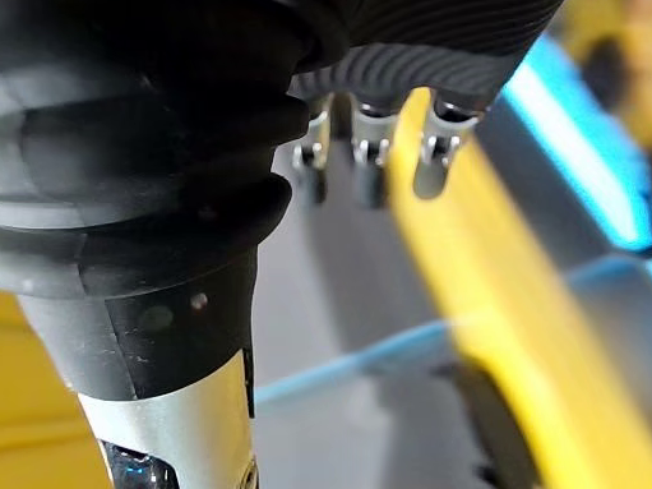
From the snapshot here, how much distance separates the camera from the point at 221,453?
0.081m

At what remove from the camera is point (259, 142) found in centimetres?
6.3

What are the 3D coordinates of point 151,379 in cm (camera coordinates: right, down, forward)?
(-3.1, 2.4, 6.9)

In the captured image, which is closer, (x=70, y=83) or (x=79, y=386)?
(x=70, y=83)

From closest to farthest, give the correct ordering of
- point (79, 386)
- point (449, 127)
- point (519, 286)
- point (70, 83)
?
1. point (70, 83)
2. point (79, 386)
3. point (449, 127)
4. point (519, 286)

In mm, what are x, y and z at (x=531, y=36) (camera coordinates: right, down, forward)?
(44, -44, 82)

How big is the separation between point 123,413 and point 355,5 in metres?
0.087

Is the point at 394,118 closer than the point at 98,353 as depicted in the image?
No

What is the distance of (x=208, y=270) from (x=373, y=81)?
6.6 centimetres

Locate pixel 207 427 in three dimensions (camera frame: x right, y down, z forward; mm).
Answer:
(-24, 37, 78)

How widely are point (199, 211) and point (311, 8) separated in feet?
0.119

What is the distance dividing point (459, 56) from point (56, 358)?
0.103m

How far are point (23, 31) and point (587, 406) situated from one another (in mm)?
408

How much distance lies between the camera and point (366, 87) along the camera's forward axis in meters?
0.100

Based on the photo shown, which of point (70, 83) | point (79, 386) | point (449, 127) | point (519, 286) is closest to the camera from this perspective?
point (70, 83)

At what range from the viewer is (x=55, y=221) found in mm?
52

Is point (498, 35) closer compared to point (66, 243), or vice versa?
point (66, 243)

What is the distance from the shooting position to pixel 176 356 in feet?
0.222

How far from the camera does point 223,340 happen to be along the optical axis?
0.236 ft

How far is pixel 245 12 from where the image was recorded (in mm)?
54

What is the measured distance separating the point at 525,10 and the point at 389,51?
27mm

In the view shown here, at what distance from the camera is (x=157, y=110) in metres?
0.050

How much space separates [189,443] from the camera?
7.7 centimetres
